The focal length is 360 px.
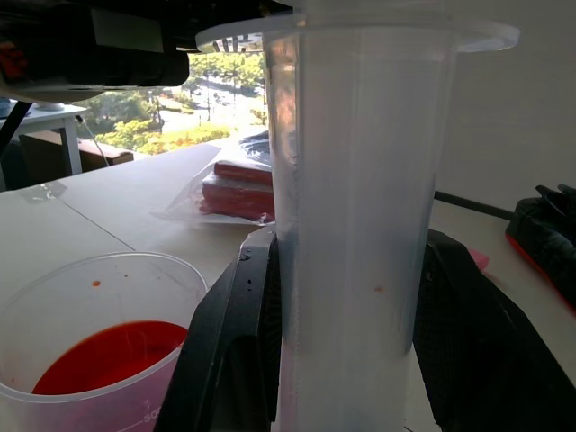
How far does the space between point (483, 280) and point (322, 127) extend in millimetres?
42

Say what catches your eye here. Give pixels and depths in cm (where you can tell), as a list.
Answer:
- clear syringe [350, 225]
- plastic bag [236, 191]: 45.5 cm

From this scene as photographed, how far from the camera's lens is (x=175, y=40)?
98 millimetres

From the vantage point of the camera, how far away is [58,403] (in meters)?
0.13

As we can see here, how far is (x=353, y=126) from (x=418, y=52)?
0.64 inches

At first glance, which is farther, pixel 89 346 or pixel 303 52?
pixel 89 346

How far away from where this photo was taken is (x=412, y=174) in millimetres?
68

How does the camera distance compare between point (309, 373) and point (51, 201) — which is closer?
point (309, 373)

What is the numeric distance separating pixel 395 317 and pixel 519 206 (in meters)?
0.44

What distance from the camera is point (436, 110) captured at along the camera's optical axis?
6.7 centimetres

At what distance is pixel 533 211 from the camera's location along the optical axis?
0.41 meters

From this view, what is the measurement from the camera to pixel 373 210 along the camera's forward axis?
0.07 metres

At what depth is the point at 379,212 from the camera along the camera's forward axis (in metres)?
0.07

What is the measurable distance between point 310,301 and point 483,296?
3.4 centimetres

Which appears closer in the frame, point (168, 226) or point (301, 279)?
point (301, 279)

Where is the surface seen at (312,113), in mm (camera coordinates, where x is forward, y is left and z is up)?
(65, -6, 18)

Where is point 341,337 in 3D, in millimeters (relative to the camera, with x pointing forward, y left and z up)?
(80, -14, -28)

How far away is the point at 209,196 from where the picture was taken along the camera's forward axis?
0.47 metres
